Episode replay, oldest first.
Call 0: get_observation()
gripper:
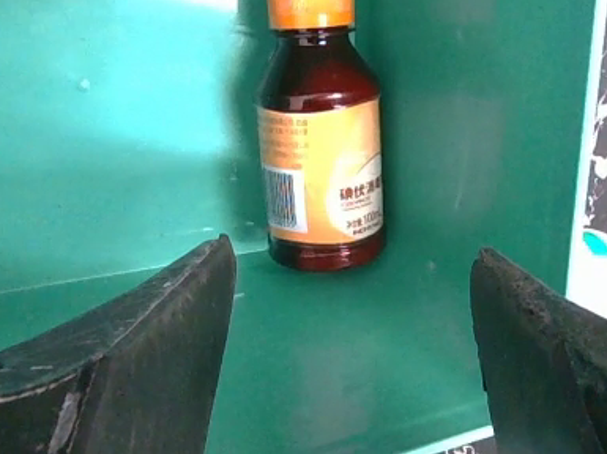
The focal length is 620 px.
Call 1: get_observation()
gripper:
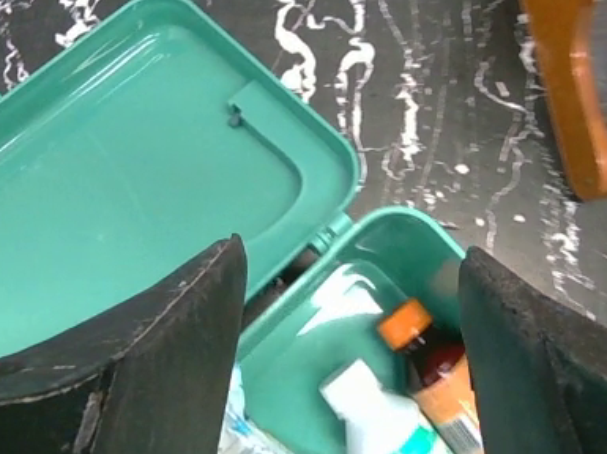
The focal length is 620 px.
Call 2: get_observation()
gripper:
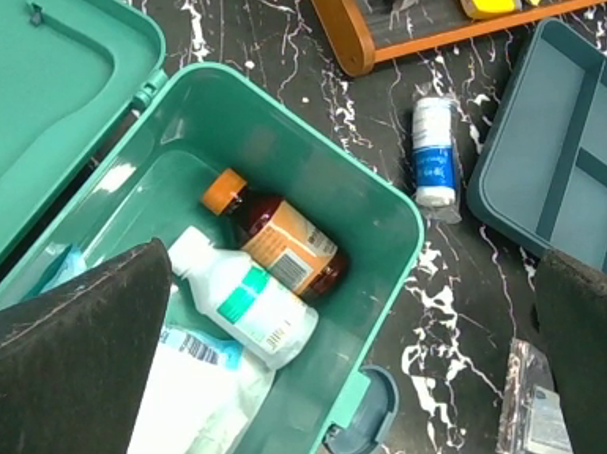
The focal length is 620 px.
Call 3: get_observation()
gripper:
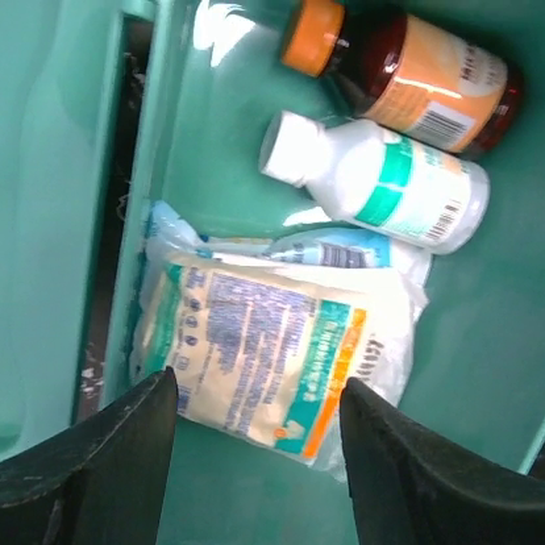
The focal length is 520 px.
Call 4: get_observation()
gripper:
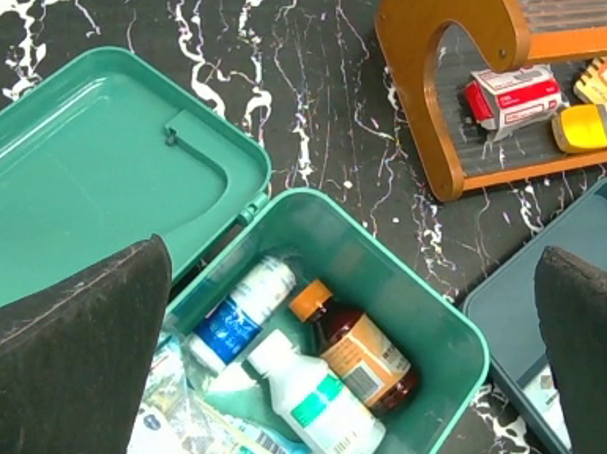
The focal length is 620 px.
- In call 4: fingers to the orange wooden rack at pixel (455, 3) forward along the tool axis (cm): 29.8
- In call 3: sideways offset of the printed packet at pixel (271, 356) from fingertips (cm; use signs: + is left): -0.6
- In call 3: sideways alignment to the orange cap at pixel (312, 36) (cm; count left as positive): -2.1
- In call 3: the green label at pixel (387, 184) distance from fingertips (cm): 11.6
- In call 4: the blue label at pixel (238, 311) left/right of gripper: left
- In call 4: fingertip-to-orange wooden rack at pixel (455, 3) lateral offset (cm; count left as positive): -7.0
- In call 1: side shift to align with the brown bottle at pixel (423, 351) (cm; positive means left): -3.8
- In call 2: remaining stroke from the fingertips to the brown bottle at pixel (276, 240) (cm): 13.8
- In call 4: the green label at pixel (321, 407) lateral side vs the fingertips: left
